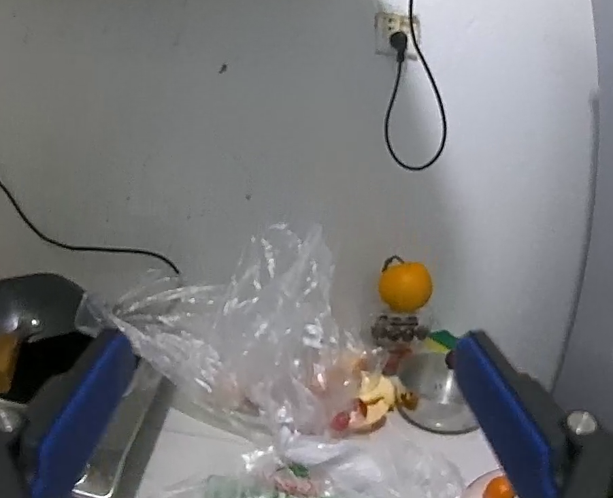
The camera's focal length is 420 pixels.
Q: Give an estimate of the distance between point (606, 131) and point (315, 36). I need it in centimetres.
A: They're about 58.2 centimetres apart.
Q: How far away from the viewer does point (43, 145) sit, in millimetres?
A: Around 673 millimetres.
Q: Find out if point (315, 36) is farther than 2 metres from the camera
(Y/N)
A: N
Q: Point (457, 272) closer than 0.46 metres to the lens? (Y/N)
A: N
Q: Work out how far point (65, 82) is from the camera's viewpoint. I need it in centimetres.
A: The depth is 65.7 centimetres.
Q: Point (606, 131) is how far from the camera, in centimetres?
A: Its depth is about 59.8 centimetres.
